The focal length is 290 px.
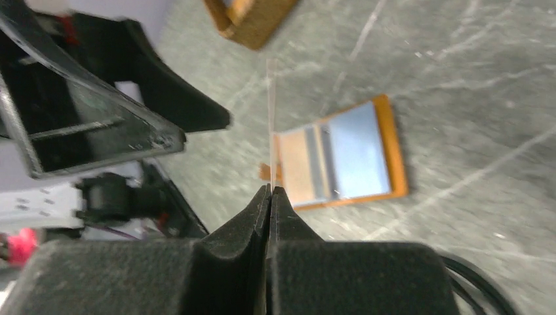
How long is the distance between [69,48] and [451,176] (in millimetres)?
318

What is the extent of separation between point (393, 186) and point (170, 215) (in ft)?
1.390

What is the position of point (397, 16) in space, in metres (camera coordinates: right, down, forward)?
(0.121, -0.148, 0.299)

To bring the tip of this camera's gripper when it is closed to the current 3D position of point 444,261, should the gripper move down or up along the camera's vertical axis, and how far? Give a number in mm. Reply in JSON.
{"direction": "down", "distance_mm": 73}

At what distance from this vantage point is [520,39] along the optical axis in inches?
9.12

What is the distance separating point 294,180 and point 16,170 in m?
0.667

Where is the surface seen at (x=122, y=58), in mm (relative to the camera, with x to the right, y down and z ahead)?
(-129, -79, 227)

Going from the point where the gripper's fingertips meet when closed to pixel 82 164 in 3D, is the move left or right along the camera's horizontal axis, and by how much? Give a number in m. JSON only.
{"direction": "left", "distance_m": 0.111}

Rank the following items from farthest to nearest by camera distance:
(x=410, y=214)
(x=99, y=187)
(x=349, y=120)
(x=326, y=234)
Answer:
1. (x=99, y=187)
2. (x=326, y=234)
3. (x=349, y=120)
4. (x=410, y=214)

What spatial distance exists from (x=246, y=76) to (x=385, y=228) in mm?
300

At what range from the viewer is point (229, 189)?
1.472 ft

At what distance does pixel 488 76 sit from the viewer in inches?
9.59

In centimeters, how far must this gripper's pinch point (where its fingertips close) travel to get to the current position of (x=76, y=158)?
11.9

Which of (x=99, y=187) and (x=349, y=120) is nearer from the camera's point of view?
(x=349, y=120)

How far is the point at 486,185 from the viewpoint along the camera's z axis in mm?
238

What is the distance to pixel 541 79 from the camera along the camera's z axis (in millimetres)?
221

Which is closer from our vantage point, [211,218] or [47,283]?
[47,283]

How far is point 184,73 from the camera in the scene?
1.861ft

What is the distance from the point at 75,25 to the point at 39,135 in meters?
0.087

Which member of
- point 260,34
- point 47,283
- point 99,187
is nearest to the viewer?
point 47,283

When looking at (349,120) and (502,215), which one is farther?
(349,120)

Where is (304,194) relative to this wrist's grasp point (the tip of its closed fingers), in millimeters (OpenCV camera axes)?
(31, 27, 187)

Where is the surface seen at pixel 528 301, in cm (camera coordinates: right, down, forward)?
(18.7, 11.1, 21.5)

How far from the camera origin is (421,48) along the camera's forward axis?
0.923 ft

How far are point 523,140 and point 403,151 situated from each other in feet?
0.306

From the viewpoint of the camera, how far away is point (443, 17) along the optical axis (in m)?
0.271

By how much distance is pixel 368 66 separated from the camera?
0.316 m
